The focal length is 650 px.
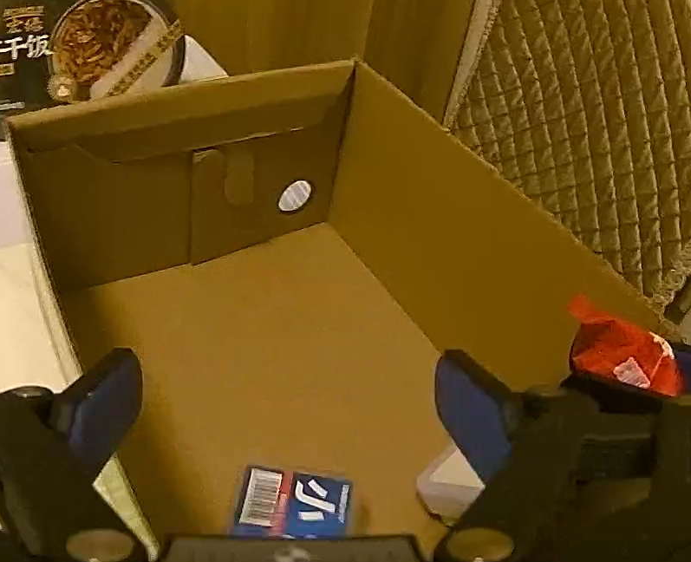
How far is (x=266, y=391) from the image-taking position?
0.36m

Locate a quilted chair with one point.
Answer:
(625, 85)

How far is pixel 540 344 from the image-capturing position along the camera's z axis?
1.047ft

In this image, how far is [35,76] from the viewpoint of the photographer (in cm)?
45.1

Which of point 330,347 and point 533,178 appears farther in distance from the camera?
point 533,178

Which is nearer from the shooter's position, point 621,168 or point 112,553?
point 112,553

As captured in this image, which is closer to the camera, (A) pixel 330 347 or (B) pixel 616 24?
(A) pixel 330 347

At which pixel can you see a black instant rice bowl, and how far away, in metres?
(51, 51), 0.447 metres

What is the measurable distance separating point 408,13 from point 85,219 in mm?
648

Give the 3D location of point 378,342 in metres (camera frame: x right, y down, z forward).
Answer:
(0.020, 0.038, 0.398)

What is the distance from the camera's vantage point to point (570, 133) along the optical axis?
0.76 metres

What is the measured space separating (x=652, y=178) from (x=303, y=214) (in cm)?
45.2

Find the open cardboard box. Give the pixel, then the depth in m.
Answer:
[390, 139], 0.375 m

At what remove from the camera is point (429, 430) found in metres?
0.36

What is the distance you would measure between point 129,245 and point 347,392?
0.15 metres

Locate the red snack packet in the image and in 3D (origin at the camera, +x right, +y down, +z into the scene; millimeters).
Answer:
(620, 356), at (90, 26, 200)

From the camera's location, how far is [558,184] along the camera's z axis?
2.593ft

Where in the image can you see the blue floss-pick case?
(296, 507)

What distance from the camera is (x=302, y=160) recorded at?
40.7cm

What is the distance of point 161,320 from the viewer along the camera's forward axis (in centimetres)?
37.5

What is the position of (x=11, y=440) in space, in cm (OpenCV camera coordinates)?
(-4.7, 2.4, 8.2)

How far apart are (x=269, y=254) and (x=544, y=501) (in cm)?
36.9
